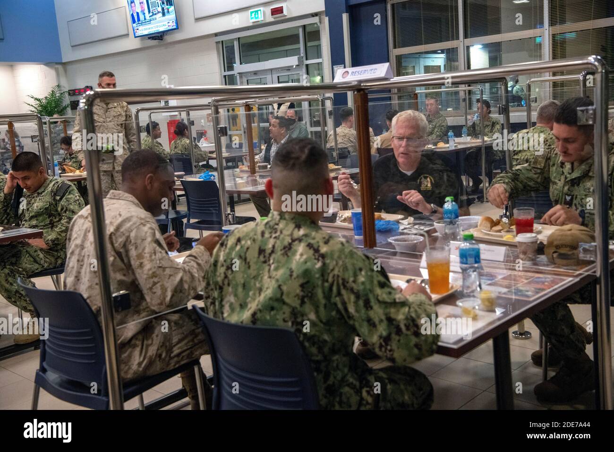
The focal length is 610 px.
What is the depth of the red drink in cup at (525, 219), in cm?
245.7
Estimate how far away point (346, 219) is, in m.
3.12
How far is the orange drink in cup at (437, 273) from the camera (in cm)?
192.2
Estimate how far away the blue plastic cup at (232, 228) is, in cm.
299.0
